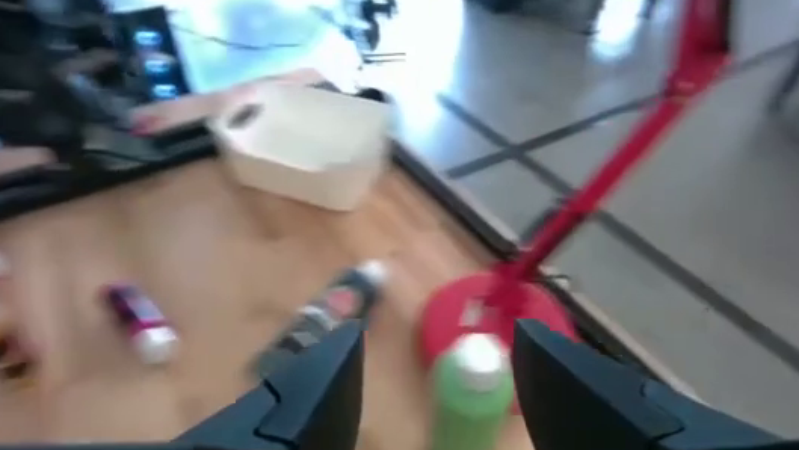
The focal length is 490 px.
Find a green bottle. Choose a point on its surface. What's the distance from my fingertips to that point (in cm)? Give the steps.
Where the fingertips would meet: pixel (450, 343), depth ≈ 10.9 cm
Green bottle: pixel (470, 372), depth ≈ 27.5 cm
Ahead = object depth - fingertip depth = 27.5 - 10.9 = 16.6 cm
Right of the fingertips ≈ 2.8 cm
Down from the fingertips ≈ 4.4 cm
Straight-line distance = √(ahead² + right² + down²) = √(16.6² + 2.8² + 4.4²) = 17.4 cm
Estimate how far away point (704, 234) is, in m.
1.811
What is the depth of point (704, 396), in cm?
135.9
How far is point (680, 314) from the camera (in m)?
1.558
